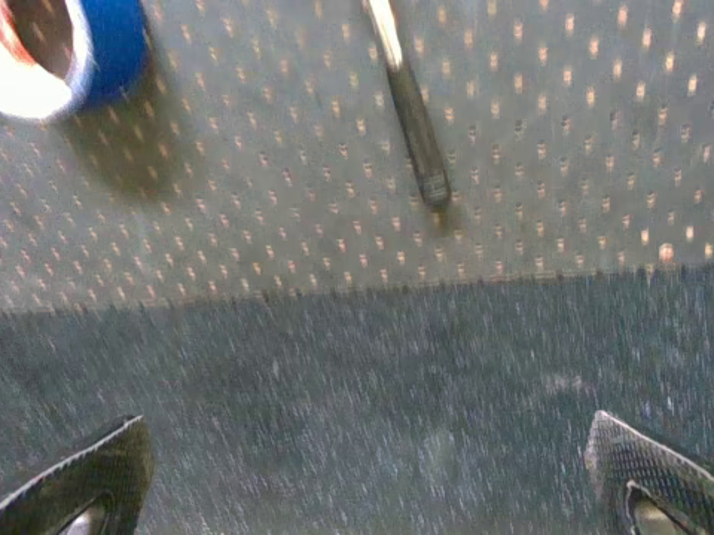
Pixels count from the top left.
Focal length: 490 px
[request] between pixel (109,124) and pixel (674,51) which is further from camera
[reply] The farther one is pixel (109,124).
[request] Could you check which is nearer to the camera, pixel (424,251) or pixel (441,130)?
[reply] I'd say pixel (441,130).
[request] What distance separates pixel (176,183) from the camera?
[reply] The camera is 0.328 m from pixel (176,183).
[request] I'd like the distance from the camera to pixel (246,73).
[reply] That's 0.284 m.
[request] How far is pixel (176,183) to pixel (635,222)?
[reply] About 0.296 m, straight-line.
